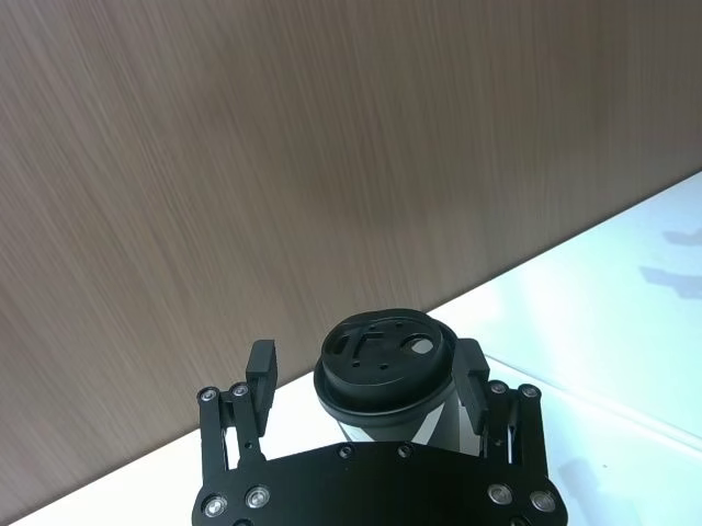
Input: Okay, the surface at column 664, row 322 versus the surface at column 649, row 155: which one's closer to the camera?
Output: surface at column 664, row 322
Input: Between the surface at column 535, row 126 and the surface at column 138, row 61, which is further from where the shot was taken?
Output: surface at column 535, row 126
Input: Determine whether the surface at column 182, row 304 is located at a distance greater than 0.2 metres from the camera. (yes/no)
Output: yes
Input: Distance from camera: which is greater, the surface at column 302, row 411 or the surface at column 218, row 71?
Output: surface at column 302, row 411
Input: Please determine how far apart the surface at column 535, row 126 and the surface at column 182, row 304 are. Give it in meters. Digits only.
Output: 0.394
